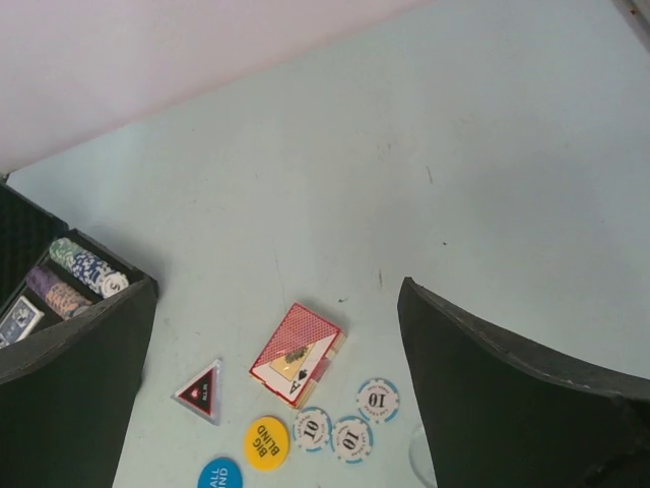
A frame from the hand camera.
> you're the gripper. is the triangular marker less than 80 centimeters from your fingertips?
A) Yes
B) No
A) Yes
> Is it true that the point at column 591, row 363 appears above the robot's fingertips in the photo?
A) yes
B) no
B) no
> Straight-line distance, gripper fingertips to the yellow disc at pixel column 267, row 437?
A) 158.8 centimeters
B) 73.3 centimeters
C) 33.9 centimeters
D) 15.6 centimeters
C) 33.9 centimeters
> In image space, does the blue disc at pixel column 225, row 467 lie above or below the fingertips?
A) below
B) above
A) below
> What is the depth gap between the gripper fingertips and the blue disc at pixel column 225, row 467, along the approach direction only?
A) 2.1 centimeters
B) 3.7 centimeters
A) 2.1 centimeters
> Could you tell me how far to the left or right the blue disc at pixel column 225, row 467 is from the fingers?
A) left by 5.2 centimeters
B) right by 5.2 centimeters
A) left by 5.2 centimeters
